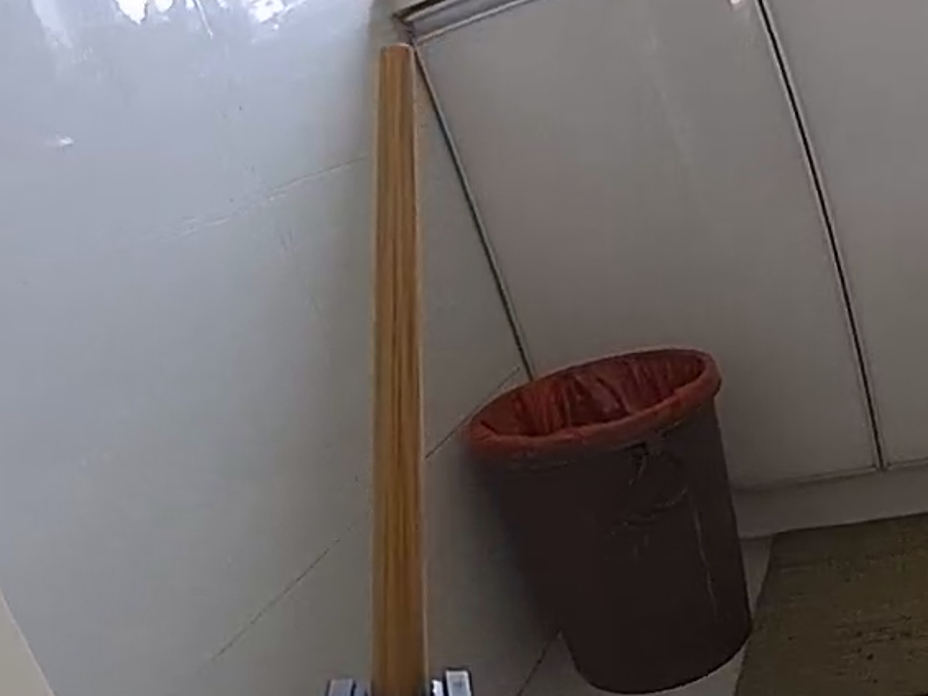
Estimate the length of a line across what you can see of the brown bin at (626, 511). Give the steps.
Actual size ≈ 37.1 cm
Opposite edges: (586, 361), (630, 695)
Size in pixels = √((630 - 586)² + (695 - 361)²) = 337 px
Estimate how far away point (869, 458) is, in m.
1.081
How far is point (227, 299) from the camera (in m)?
0.796
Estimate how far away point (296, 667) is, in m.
0.803
